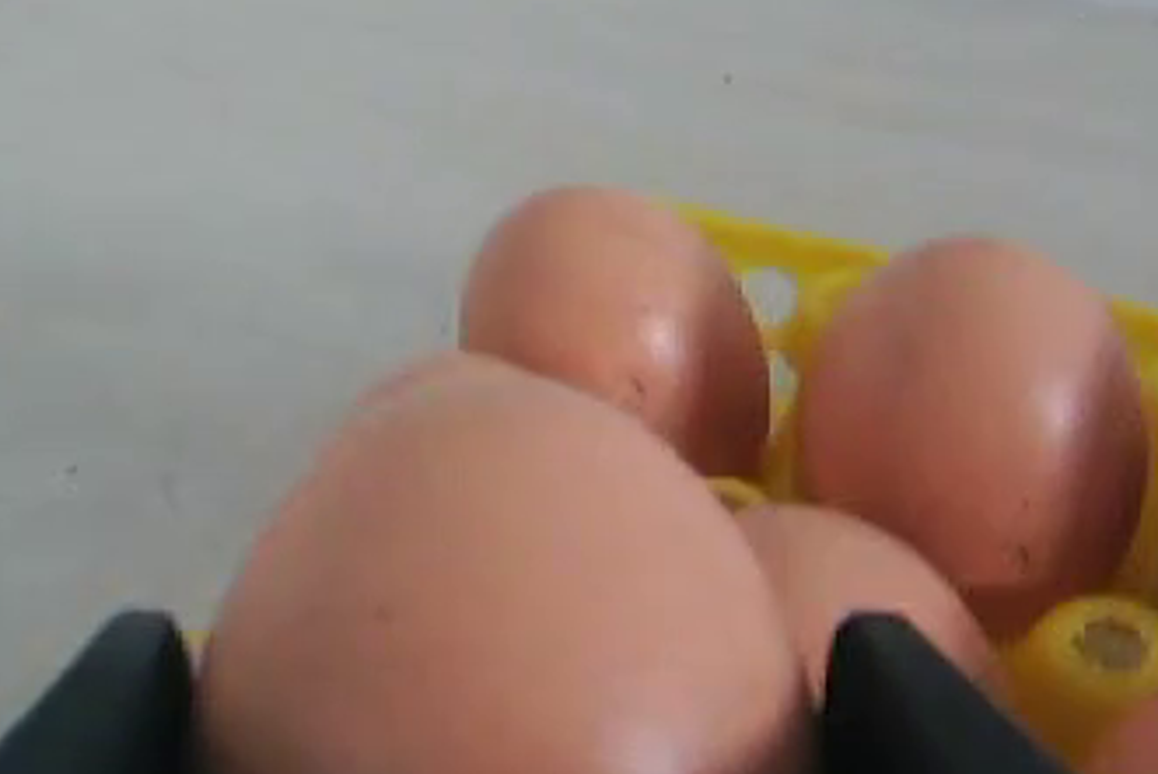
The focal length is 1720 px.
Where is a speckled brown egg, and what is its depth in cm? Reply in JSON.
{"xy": [599, 288], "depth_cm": 22.8}
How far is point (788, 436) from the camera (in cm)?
23.9
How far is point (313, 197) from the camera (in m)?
0.37
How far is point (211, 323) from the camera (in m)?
0.34
